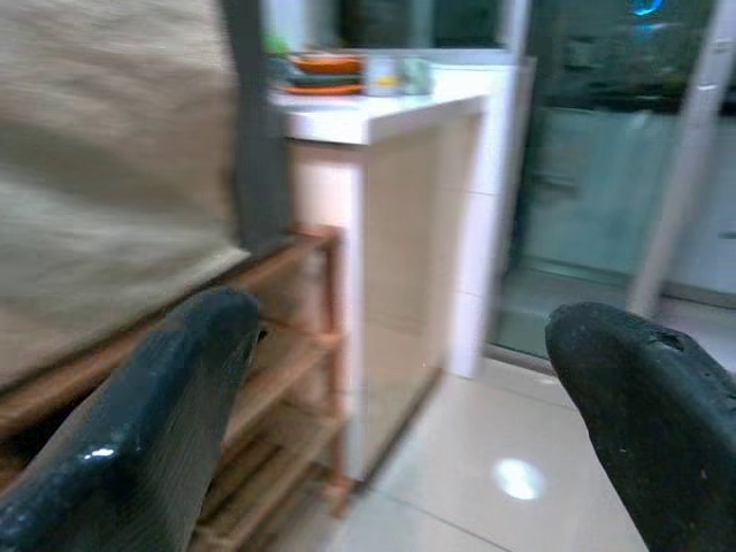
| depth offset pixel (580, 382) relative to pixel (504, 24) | -97 cm |
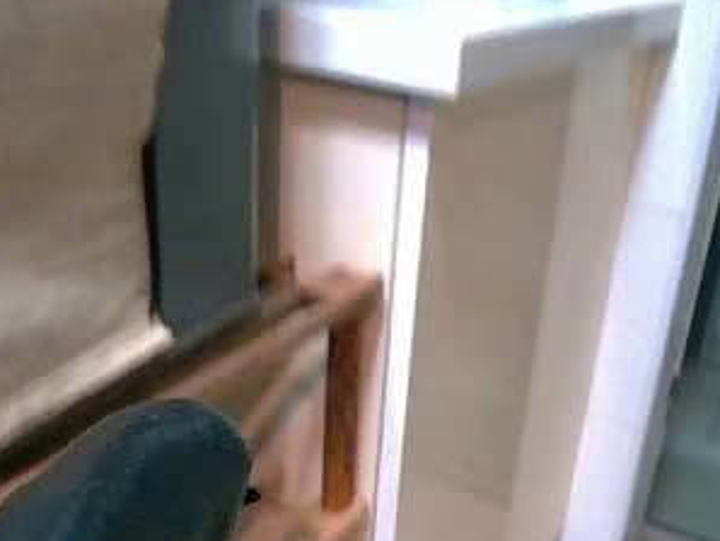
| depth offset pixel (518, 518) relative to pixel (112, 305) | 57 cm |
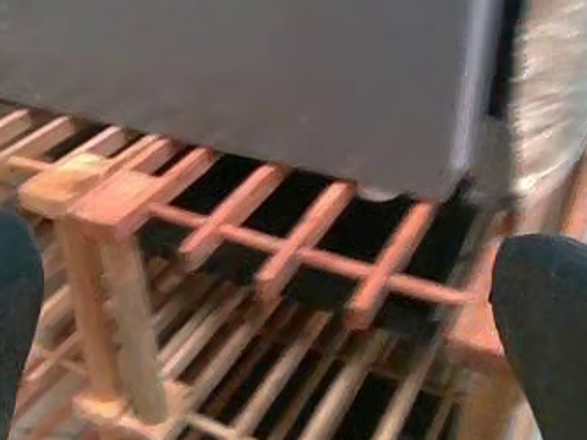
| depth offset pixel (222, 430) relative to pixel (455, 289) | 14 cm |
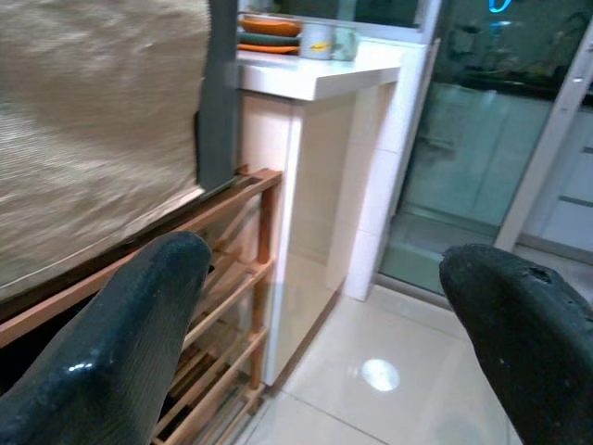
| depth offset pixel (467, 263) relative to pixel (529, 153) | -101 cm |
